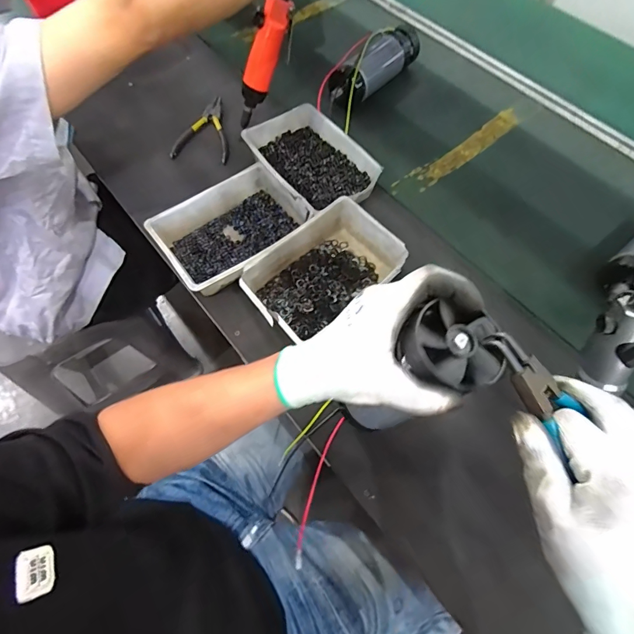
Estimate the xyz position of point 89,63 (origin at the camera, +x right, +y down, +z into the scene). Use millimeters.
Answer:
(-242, -270, 415)

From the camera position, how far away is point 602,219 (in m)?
0.63

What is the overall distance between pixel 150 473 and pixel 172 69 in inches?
31.87

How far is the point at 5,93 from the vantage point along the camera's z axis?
39.3 cm

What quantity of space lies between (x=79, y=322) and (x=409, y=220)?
0.64 meters

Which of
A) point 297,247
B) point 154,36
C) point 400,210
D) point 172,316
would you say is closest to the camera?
point 154,36

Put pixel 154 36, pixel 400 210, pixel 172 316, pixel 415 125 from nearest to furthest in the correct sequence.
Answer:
pixel 154 36 → pixel 400 210 → pixel 415 125 → pixel 172 316

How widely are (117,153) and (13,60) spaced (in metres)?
0.30

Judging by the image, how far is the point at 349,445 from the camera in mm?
479

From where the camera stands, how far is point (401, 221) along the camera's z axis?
63.3 centimetres

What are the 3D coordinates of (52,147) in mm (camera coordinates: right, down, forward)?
(-303, -195, 448)

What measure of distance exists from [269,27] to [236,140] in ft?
0.61

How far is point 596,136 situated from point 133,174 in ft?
2.80

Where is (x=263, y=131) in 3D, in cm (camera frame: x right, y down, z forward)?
(-8.9, -30.9, 65.0)

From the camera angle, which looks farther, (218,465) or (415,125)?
(415,125)

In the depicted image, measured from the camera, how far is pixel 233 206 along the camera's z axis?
0.62 metres

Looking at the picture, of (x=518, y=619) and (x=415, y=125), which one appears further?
(x=415, y=125)

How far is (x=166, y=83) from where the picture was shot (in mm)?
797

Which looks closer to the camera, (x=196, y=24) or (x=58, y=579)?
(x=58, y=579)

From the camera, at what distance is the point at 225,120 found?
715 mm

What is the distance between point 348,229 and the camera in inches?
23.32

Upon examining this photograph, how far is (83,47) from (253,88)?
278 millimetres

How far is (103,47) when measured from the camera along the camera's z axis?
1.336ft
